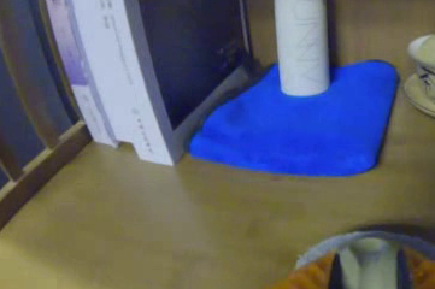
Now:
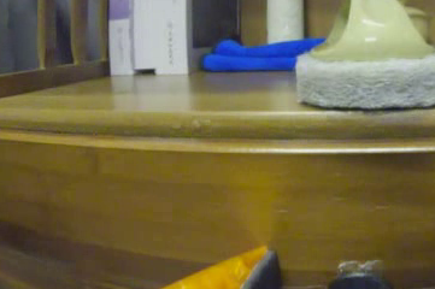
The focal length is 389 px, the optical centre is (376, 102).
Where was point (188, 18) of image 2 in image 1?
[155, 98]
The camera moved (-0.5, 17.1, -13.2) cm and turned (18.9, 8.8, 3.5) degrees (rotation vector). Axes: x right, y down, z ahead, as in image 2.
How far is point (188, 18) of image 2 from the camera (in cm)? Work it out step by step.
In image 1: (155, 98)
Lens distortion: too large to triangulate
Estimated depth ≈ 32.9 cm
